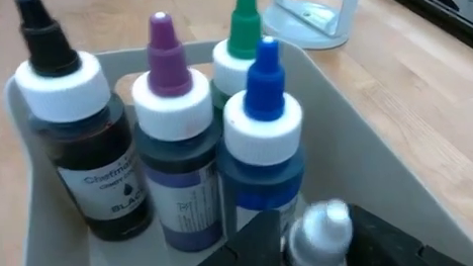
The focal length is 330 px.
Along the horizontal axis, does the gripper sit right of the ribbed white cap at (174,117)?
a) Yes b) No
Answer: a
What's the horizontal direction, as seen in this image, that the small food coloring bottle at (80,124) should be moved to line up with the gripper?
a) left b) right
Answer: b
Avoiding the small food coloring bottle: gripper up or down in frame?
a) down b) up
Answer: a
